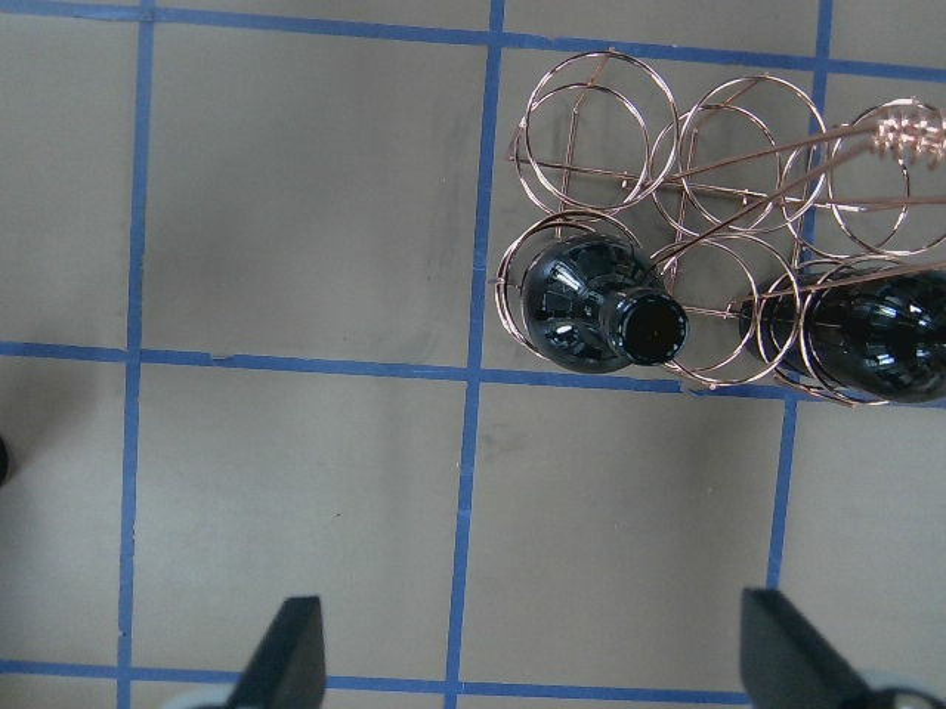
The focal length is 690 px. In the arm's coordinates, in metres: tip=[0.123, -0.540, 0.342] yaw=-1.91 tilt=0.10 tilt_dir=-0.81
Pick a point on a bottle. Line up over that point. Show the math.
Bottle: at (602, 316)
Where the gripper would land: (477, 428)
Error right in the image ≈ 0.043 m
Error up in the image ≈ 0.071 m
Image right, in the arm's axes = (cos(yaw), sin(yaw)) = (cos(-1.91), sin(-1.91)) = (-0.333, -0.943)
Image up, in the arm's axes = (-sin(yaw), cos(yaw)) = (0.943, -0.333)
Move = error right * image right + error up * image up = 0.043 * (-0.333, -0.943) + 0.071 * (0.943, -0.333) = (0.053, -0.064) m
Target = tip + move = (0.123, -0.540) + (0.053, -0.064) = (0.176, -0.604) m
Distance to move = sqrt(0.053^2 + (-0.064)^2) = 0.083 m
Lined up before moving (within 0.02 m)? 0.083 >= 0.02, so no
